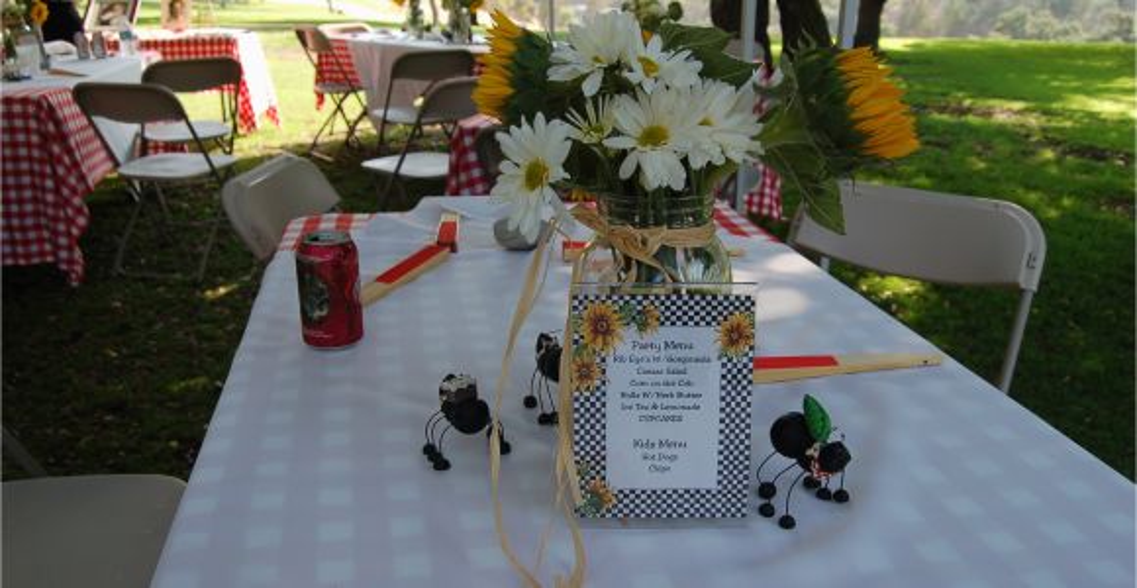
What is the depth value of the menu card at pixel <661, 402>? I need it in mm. Estimated at 1049 millimetres.
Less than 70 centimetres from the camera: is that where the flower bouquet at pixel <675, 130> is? no
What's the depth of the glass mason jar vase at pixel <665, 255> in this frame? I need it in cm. 106.7 centimetres.
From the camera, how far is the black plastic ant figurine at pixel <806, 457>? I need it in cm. Approximately 109.9 centimetres.
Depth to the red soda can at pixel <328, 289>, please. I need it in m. 1.366 metres, roughly.
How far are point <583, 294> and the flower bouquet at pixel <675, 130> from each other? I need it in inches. I'd say 5.6 inches.
